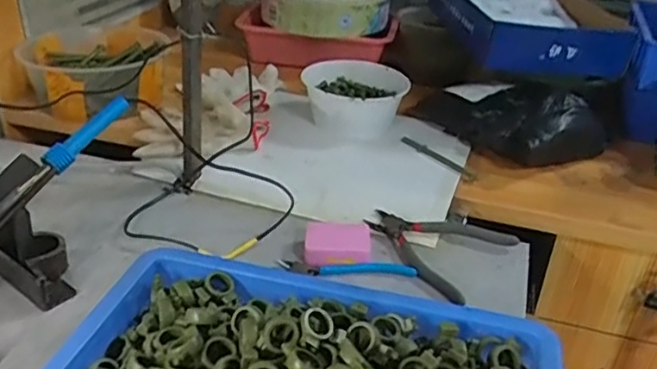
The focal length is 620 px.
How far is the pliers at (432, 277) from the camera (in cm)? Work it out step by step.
Edge pixels: (364, 220), (461, 305)
Real size parallel to the image plane ≈ 15.7 cm
Size in the image = √((461 - 364)² + (305 - 220)²) = 129 px
Depth = focal length × real size / size in the image = 620 × 15.7 / 129 = 75.5 cm
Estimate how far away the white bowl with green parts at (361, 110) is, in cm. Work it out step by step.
Edge pixels: (302, 82), (411, 82)
Real size parallel to the image plane ≈ 18.4 cm
Size in the image = 411 - 302 = 109 px
Depth = focal length × real size / size in the image = 620 × 18.4 / 109 = 104.7 cm
